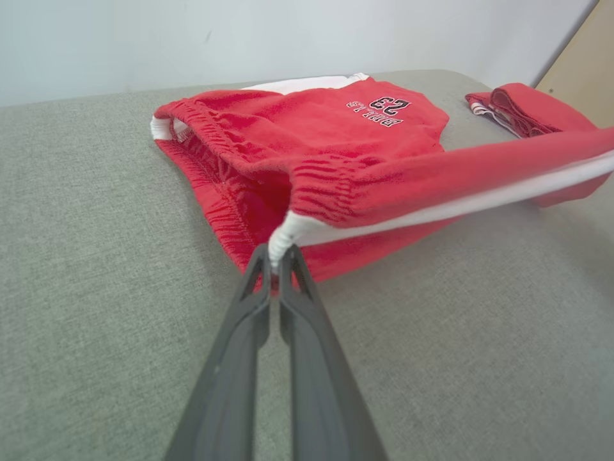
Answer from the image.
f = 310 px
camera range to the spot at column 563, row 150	0.182 m
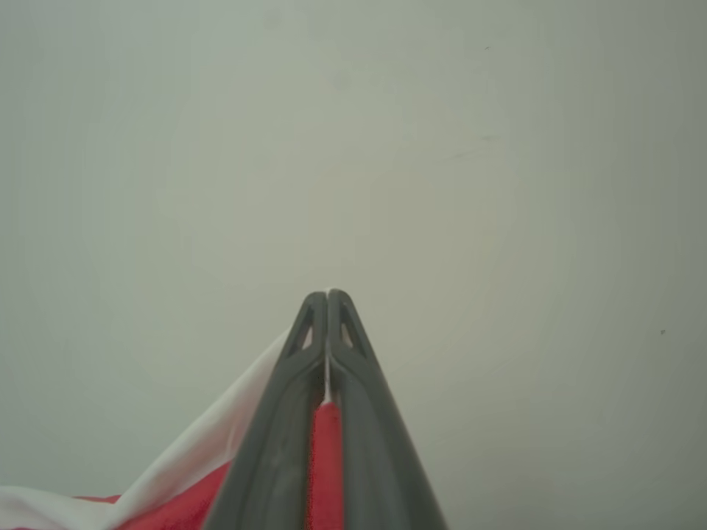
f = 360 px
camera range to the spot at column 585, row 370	0.473 m
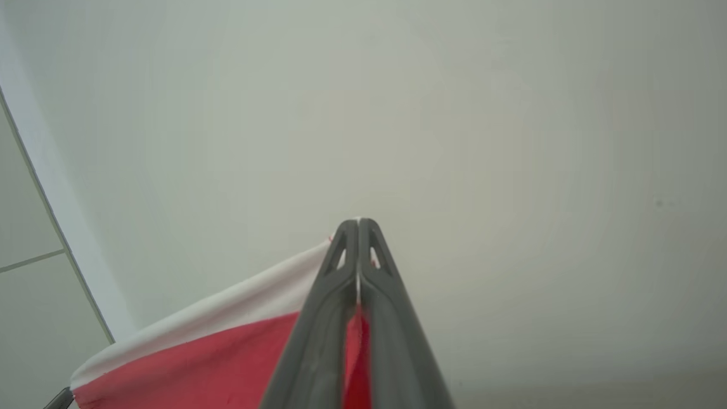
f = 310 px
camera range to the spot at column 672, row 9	0.369 m
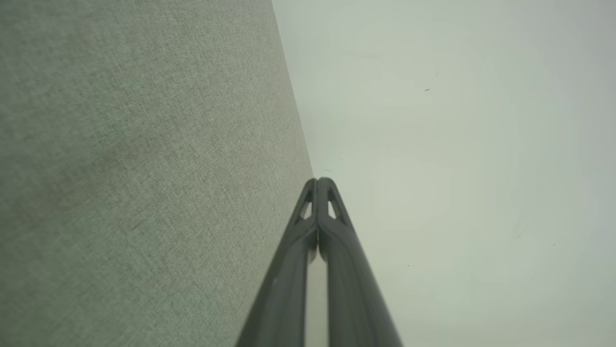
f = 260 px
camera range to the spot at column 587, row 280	0.623 m
